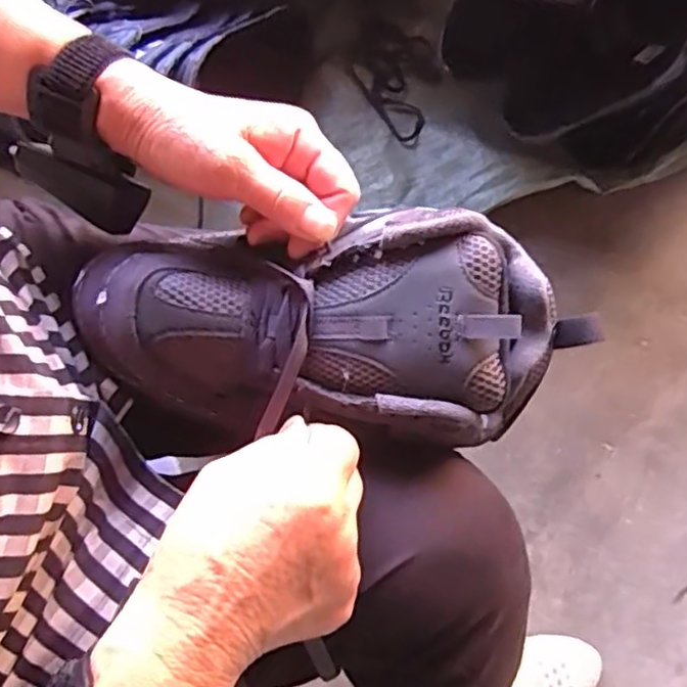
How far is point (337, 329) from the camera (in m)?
0.302
